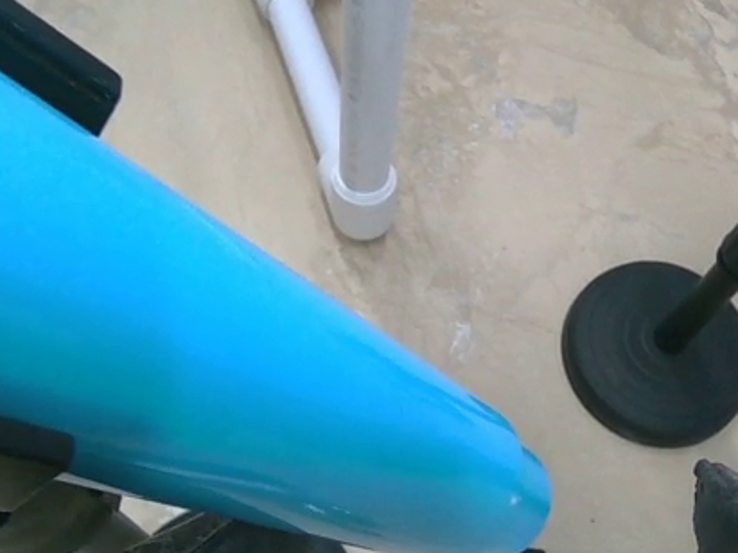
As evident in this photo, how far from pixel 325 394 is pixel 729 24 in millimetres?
561

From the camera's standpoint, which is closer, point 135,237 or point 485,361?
point 135,237

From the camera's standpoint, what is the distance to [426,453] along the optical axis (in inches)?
4.30

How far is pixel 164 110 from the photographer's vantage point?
1.610ft

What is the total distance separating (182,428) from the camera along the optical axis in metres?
0.085

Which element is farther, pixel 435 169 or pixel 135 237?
pixel 435 169

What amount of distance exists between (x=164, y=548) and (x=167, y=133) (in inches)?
16.07

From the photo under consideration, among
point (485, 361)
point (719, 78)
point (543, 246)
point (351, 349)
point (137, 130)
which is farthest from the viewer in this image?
point (719, 78)

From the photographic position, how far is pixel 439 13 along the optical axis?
0.537 meters

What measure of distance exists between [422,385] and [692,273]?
364 millimetres

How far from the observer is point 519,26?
53.6 cm

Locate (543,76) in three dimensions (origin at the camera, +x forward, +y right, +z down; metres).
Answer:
(0.515, 0.116, -0.132)

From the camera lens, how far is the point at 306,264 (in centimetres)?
44.4

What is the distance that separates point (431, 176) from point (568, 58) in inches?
5.49

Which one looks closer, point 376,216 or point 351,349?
point 351,349

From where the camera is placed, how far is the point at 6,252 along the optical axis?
0.072 m

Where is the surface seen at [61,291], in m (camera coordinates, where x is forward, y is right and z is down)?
(0.075, -0.026, 0.002)

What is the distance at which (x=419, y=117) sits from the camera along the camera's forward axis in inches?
19.49

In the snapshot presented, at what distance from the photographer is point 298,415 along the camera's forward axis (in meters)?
0.093

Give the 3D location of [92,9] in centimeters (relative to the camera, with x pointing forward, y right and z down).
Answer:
(52.5, -16.3, -16.0)

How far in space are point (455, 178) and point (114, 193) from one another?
1.323 feet

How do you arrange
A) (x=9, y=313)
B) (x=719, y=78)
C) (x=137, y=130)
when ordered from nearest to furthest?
1. (x=9, y=313)
2. (x=137, y=130)
3. (x=719, y=78)

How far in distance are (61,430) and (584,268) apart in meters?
0.400
